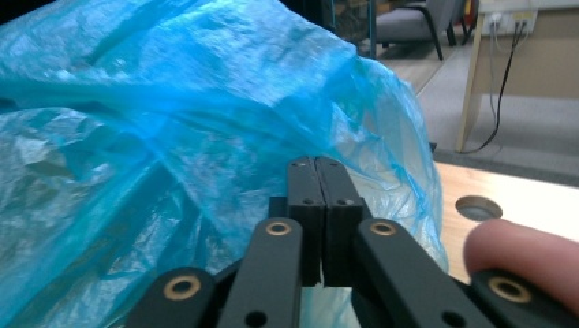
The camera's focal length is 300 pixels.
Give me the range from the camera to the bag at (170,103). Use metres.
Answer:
The camera is 0.117 metres from the bag at (170,103).
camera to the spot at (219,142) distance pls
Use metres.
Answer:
That's 0.119 metres.
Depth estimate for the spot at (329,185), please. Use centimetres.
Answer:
That's 8.9 centimetres.
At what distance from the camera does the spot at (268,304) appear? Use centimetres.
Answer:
Close to 4.9 centimetres.
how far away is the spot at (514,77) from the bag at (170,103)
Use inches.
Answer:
They're about 61.1 inches apart.
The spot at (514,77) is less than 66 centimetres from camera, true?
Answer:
No
